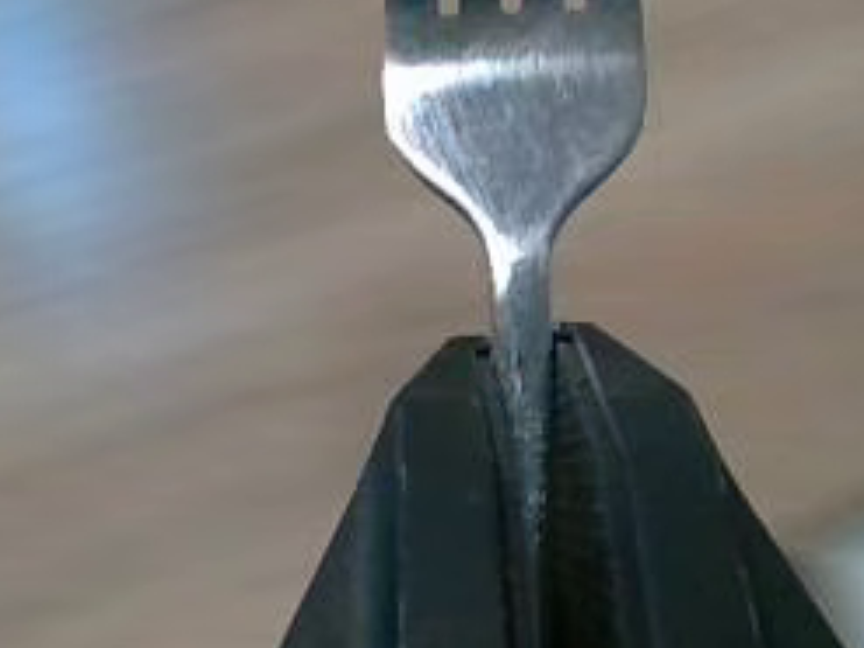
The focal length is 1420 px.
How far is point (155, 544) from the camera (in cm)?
25.1
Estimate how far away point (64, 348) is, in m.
0.301
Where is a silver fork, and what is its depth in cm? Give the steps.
Position in the image: (515, 106)
Endpoints: (387, 94), (645, 78)
Apparent size = √((645 - 387)² + (94 - 78)²) = 258 px
Physical size ≈ 2.3 cm
Distance = focal length · physical size / apparent size = 1420 · 2.3 / 258 = 12.7 cm
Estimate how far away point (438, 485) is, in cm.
8.3
